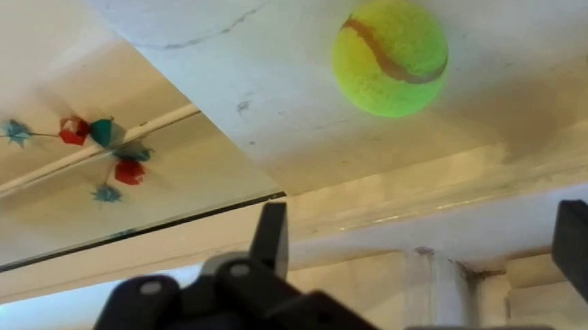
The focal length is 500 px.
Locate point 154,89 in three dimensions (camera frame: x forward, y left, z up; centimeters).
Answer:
(65.2, 17.8, 9.7)

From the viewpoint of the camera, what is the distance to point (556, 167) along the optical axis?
276mm

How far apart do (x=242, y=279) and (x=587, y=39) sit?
254mm

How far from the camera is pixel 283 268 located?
0.143 m

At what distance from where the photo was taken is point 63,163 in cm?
81.8

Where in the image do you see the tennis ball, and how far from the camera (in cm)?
(390, 58), 23.9 cm

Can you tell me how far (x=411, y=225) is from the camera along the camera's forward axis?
12.74 inches

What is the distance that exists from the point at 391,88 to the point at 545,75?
0.378ft

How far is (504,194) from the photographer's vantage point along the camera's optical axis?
0.919ft

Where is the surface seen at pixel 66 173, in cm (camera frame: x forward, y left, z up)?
(84.9, 37.0, -1.4)

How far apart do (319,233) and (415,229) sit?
0.072 meters

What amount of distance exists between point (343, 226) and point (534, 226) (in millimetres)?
125

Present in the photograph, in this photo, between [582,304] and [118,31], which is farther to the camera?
[118,31]

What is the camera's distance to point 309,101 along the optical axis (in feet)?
1.127

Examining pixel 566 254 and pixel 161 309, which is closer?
pixel 161 309

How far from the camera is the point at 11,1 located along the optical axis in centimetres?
57.9

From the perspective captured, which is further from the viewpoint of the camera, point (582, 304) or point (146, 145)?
point (146, 145)

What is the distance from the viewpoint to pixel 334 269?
0.374 m
